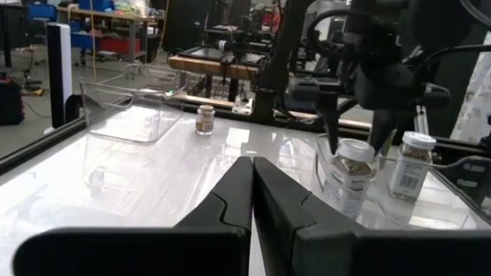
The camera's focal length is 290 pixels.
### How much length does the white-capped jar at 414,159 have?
It comes to about 0.112 m.

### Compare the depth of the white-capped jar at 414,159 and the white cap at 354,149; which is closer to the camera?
Should be the white cap.

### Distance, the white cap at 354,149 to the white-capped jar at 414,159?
Just about 0.190 m.

